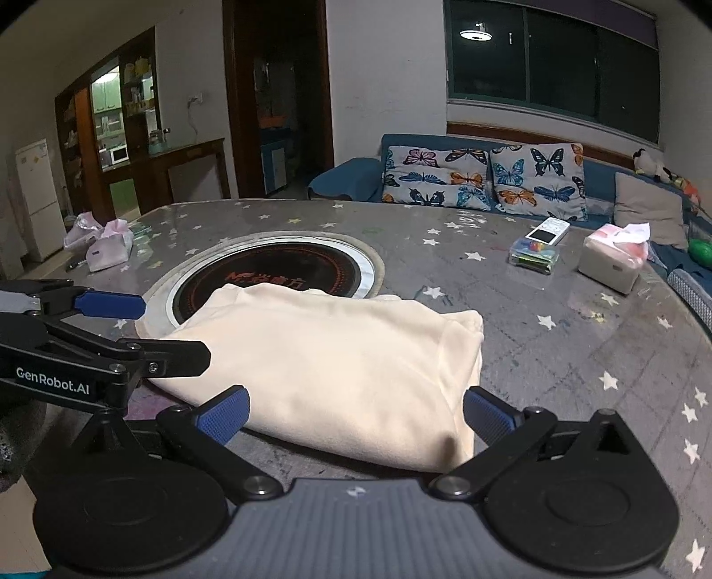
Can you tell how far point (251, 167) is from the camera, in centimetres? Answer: about 255.8 centimetres
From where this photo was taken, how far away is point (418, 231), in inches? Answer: about 20.2 inches
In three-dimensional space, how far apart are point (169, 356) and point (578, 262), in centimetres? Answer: about 51.3 centimetres
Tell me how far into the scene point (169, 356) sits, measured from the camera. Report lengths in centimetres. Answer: about 14.0 centimetres
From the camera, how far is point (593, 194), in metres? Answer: about 1.614 metres
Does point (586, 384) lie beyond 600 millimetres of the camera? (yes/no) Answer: no
